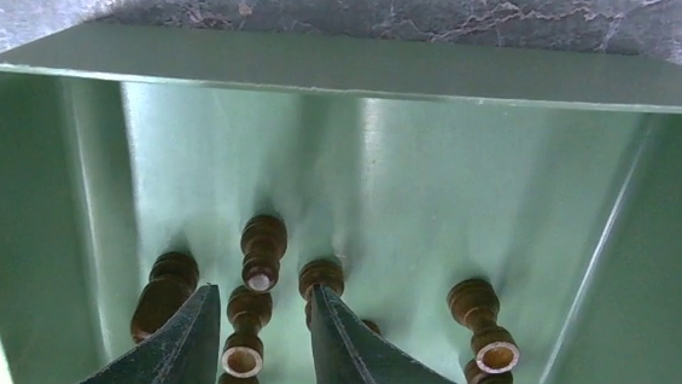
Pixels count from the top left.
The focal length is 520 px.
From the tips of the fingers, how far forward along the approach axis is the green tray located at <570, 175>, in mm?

Looks like 35 mm.

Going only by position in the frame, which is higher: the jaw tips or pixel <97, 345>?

The jaw tips are higher in the frame.

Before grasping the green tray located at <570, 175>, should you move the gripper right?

yes

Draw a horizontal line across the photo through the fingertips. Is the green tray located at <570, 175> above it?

Yes.

